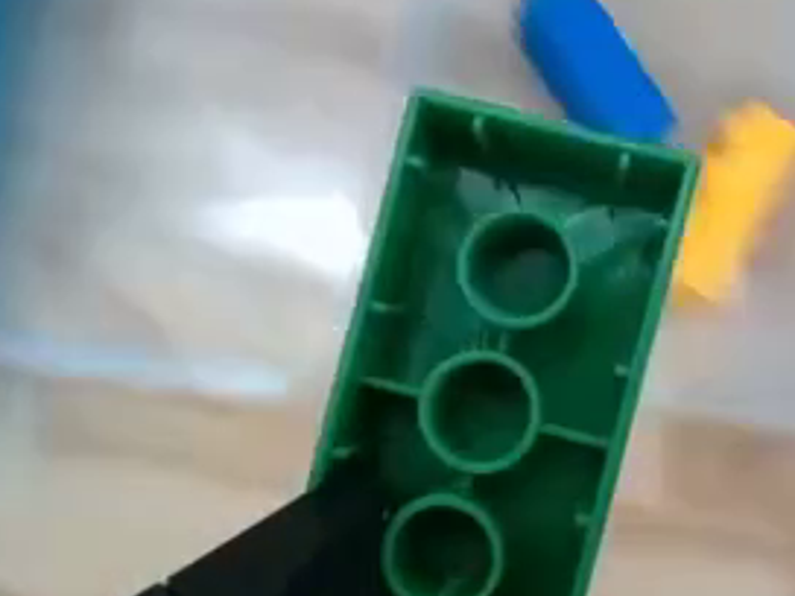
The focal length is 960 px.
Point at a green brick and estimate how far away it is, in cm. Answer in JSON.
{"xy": [530, 316], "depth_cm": 10.3}
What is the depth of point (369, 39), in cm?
34.4
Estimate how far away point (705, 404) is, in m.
0.342
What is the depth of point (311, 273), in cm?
33.5
